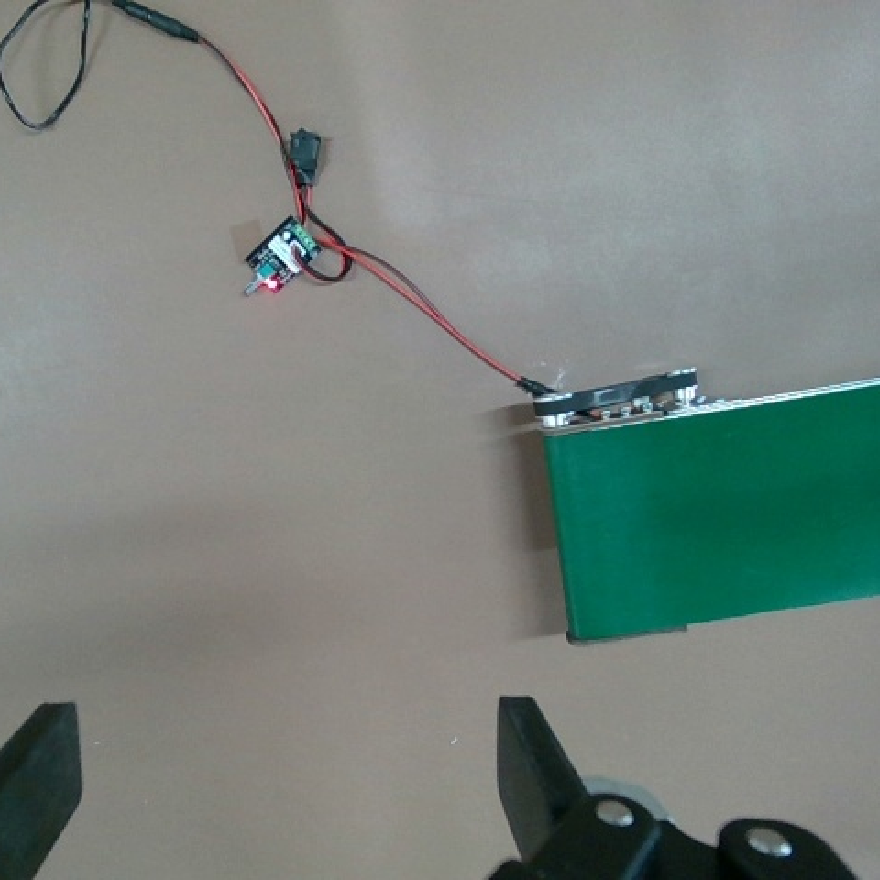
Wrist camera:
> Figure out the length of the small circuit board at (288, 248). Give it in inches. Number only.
2.6
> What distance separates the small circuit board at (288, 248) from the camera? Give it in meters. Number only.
0.536
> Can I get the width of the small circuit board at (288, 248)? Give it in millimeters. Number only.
34
